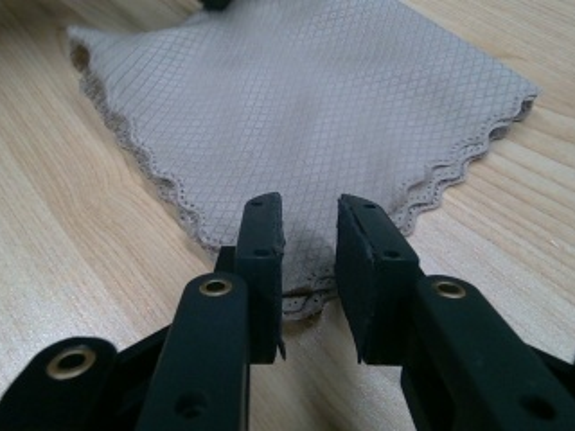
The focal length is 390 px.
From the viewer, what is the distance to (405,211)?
0.119 metres

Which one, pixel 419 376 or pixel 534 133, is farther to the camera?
pixel 534 133

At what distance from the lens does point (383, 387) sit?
9.6 centimetres

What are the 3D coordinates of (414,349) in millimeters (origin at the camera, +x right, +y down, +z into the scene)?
(23, 24, 72)

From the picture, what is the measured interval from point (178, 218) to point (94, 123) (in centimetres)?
5.7

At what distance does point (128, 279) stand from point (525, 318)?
4.33 inches

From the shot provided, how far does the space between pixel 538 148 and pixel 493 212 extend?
0.035m

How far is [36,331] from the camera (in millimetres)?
103

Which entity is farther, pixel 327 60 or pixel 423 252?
pixel 327 60

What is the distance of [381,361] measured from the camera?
0.075 metres

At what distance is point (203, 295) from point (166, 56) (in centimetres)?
11.6

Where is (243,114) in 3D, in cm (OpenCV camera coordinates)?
(-1.5, -3.5, 13.4)

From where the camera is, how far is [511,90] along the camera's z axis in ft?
0.430

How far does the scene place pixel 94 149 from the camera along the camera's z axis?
136mm

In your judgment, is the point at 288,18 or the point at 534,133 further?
the point at 288,18

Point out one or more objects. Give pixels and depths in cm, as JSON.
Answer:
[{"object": "cloth", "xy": [302, 108], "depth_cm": 13.4}]

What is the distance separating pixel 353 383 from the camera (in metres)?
0.097

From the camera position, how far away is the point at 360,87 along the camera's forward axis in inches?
5.58
